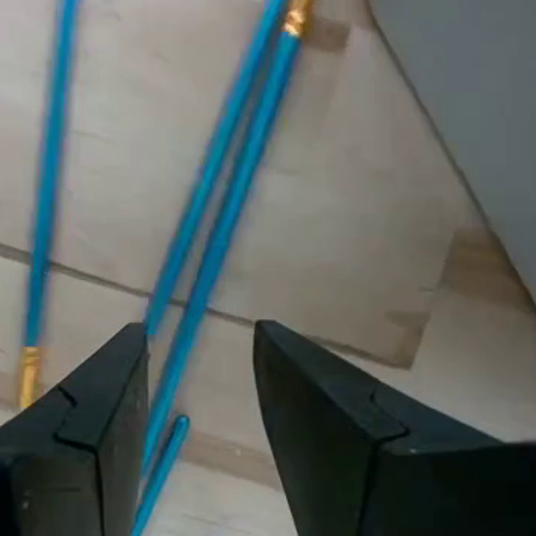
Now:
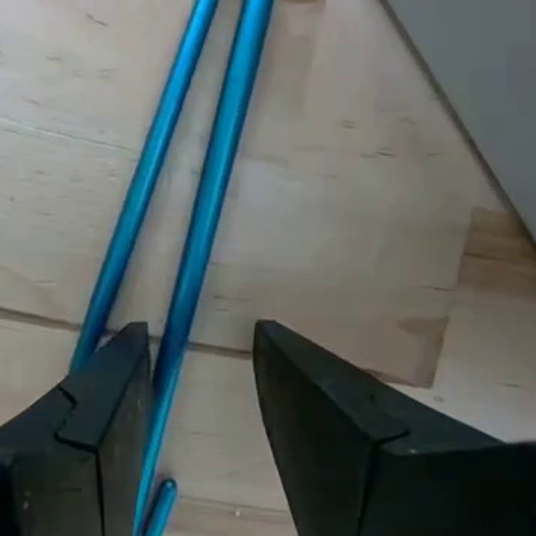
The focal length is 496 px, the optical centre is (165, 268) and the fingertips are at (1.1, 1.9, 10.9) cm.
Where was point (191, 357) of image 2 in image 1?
[211, 321]
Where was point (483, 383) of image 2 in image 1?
[456, 371]
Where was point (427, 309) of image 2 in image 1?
[411, 305]
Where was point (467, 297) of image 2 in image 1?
[446, 297]
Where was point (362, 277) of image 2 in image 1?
[357, 274]
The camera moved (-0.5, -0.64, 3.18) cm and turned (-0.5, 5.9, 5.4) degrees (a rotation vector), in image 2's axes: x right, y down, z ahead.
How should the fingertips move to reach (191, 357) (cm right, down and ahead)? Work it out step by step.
Match in image 1: (211, 321)
Lens distortion: small
With the camera's turn undone = (211, 321) rotated by (0.5, -5.9, -5.4) degrees = (164, 314)
Shift in y = 314 - 357 = -43 px
Pixels from centre = 314 - 268 = 46 px
Depth = (focal length × move down - pixels from centre × move ahead) / shift = (496 × (-0.64) - 46 × 3.18) / (-43) = (-317.44 - 146.28) / (-43) = -463.72 / (-43) = 10.8 cm
Right of the camera = (x - centre x) × depth / focal length = (191 - 165) × 10.8 / 496 = 0.6 cm
Down from the camera = (y - centre y) × depth / focal length = (357 - 268) × 10.8 / 496 = 1.9 cm
From the fingertips = (right, down, depth) - fingertips = (0.6, 1.9, 10.8) - (1.1, 1.9, 10.9) = (-0.5, 0.0, -0.1) cm
Between the fingers? yes
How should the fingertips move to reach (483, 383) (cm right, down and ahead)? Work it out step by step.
Match in image 1: (456, 371)
Lens distortion: small
With the camera's turn undone = (456, 371) rotated by (0.5, -5.9, -5.4) degrees = (398, 337)
Shift in x = 398 - 483 = -85 px
Pixels from centre = 398 - 165 = 233 px
Depth = (focal length × move right - pixels from centre × move ahead) / shift = (496 × (-0.5) - 233 × 3.18) / (-85) = (-248 - 740.94) / (-85) = -988.94 / (-85) = 11.6 cm
Right of the camera ≈ 7.6 cm
Down from the camera ≈ 2.7 cm
From the fingertips = (right, down, depth) - fingertips = (7.6, 2.7, 11.6) - (1.1, 1.9, 10.9) = (6.5, 0.8, 0.7) cm
Between the fingers? no
